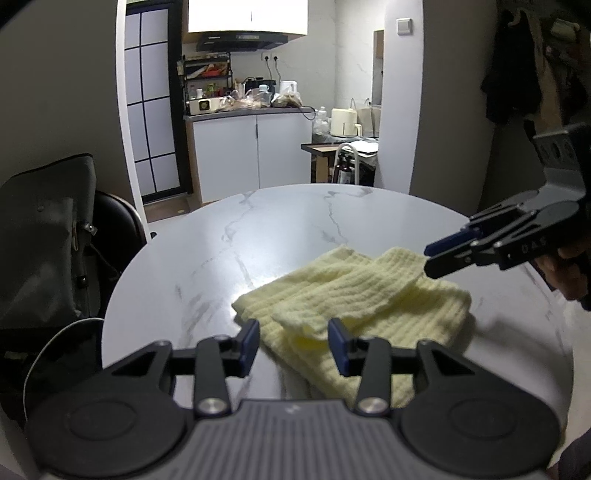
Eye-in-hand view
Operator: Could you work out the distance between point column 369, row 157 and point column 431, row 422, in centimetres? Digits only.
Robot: 146.0
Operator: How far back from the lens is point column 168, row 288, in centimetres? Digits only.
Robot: 27.3
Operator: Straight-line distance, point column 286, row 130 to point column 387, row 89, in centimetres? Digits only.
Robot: 107.8
